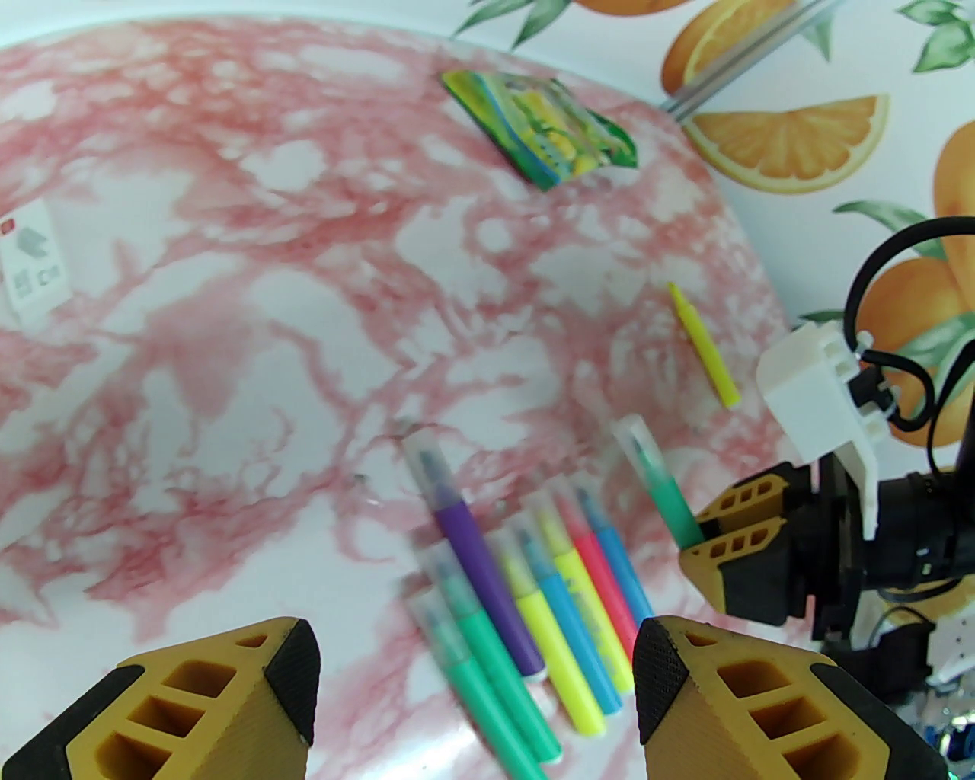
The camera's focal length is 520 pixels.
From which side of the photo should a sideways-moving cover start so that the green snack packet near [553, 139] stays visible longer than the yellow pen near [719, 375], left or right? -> right
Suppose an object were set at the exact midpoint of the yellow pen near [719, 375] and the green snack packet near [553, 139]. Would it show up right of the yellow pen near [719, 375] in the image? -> no
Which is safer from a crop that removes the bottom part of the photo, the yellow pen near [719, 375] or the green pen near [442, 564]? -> the yellow pen
